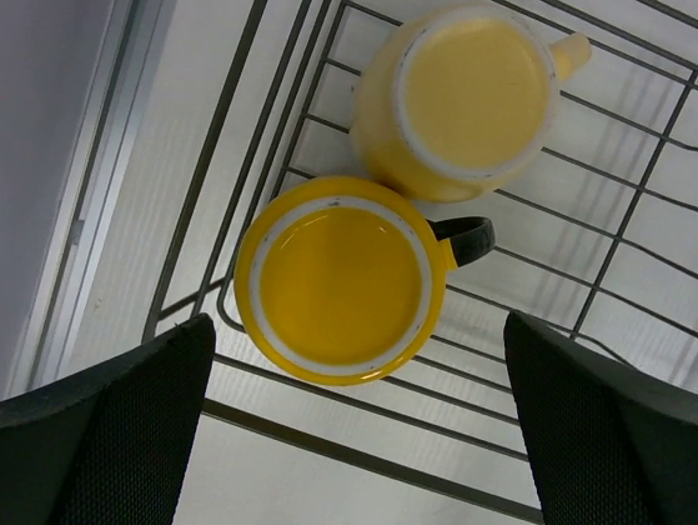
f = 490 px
**Please tell me the depth of pixel x=59, y=169 as seen from the camera. (Unit: centimetres) Answer in JSON.**
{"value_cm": 30.0}

**Which is more close to camera, pixel x=437, y=385 or pixel x=523, y=6? Answer in JSON.**
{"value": "pixel x=523, y=6"}

**camera to pixel x=693, y=493 distance pls
(Unit: centimetres) Answer in JSON.**
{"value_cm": 6.1}

**Can you tell how far pixel x=351, y=195 is from the camera in centimetres? Answer in JSON.**
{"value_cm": 18.2}

**i need the depth for pixel x=271, y=514
(Unit: centimetres) Answer in JSON.**
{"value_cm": 32.4}

**Estimate how far from the lens pixel x=166, y=213 is. (Unit: centimetres) Answer in JSON.**
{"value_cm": 28.8}

